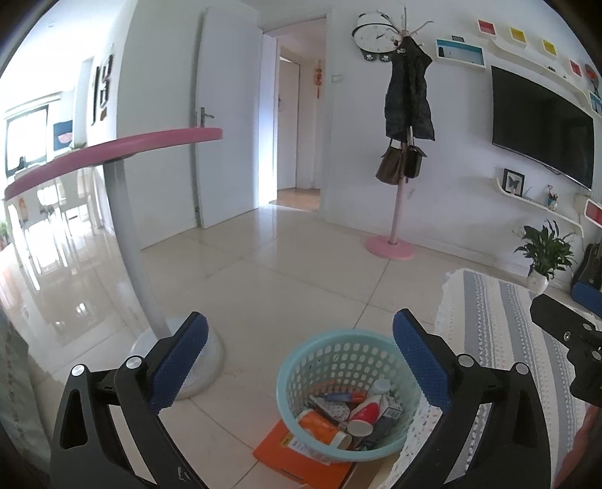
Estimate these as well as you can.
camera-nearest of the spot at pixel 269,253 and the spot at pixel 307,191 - The spot at pixel 269,253
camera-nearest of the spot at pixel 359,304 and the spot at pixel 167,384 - The spot at pixel 167,384
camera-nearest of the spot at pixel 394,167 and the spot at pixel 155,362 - The spot at pixel 155,362
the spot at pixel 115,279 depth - 109.9cm
